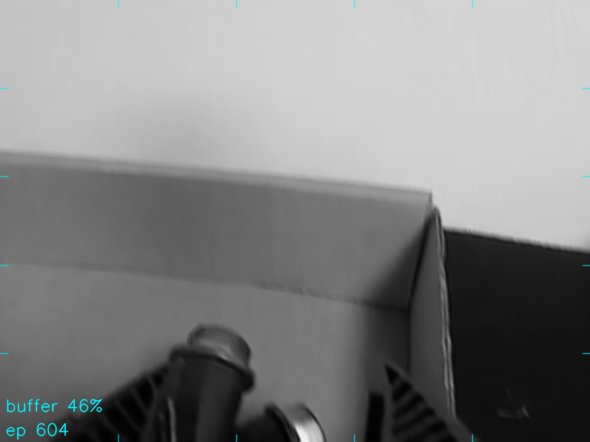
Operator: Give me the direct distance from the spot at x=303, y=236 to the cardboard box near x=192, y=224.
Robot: 3.4 cm
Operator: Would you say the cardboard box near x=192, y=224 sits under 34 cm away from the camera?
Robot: Yes
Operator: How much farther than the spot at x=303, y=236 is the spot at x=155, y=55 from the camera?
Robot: 3.4 cm
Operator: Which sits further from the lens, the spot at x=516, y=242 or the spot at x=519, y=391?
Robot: The spot at x=516, y=242
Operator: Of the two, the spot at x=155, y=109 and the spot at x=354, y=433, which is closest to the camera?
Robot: The spot at x=354, y=433
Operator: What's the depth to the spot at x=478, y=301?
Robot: 23.5 cm
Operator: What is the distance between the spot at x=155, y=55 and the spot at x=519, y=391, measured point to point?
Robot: 16.2 cm
